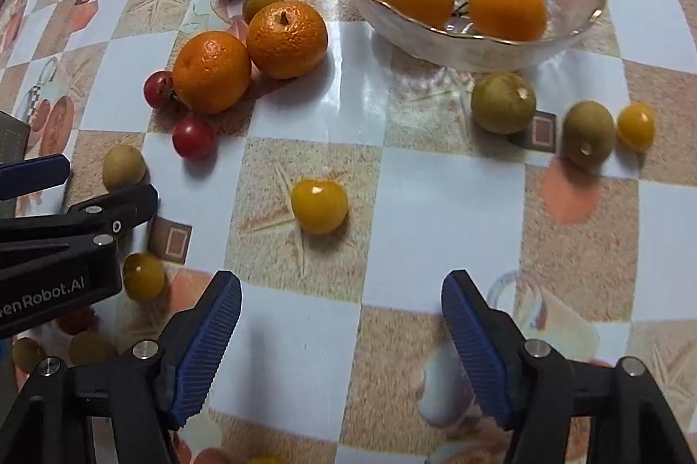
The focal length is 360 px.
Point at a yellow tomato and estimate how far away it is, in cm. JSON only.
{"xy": [319, 206], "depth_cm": 13.3}
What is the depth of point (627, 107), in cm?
12.2
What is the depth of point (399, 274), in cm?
13.8
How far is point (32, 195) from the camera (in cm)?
18.5
